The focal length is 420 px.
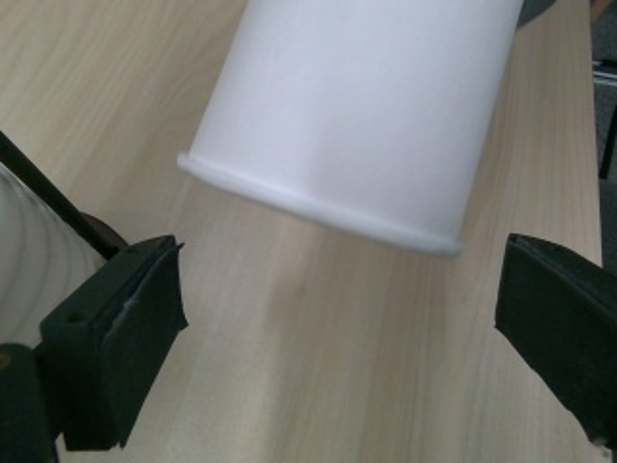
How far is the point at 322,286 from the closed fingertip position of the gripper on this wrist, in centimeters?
10.4

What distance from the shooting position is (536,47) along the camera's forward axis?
0.970 feet

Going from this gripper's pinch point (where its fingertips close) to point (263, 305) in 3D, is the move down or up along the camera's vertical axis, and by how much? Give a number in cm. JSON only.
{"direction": "down", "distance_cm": 3.0}

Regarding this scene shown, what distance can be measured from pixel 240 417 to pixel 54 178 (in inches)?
6.65

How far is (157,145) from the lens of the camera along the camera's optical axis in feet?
0.815

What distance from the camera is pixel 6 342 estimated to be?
0.129 m

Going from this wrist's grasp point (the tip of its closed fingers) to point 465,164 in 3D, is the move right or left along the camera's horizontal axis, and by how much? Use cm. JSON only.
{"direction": "right", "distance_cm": 3.0}

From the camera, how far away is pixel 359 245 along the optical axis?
0.745 ft

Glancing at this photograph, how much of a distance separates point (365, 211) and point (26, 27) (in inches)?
12.51

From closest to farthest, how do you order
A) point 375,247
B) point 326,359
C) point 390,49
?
point 390,49
point 326,359
point 375,247

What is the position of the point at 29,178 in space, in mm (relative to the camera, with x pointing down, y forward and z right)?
(-18, 136, -93)

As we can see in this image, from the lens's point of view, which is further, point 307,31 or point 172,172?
point 172,172

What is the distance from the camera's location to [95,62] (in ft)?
0.902

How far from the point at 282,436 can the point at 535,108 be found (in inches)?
9.73

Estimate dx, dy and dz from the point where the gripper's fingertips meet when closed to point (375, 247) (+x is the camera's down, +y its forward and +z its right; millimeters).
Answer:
(1, 114, 29)

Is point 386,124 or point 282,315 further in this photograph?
point 282,315

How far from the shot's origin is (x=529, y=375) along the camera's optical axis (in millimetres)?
197

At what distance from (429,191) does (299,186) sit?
29mm

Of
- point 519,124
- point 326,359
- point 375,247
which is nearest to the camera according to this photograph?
point 326,359

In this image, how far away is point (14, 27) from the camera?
28.6cm

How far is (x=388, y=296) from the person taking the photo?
0.216m

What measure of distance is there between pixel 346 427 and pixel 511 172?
6.75 inches

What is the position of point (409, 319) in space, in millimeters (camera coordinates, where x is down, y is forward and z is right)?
(44, 211, 51)

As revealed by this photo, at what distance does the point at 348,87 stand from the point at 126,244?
0.167 meters

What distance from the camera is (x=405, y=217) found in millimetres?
93

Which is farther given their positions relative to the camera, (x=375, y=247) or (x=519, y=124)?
(x=519, y=124)

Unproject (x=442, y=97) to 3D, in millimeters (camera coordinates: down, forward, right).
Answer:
(-30, 94, 30)
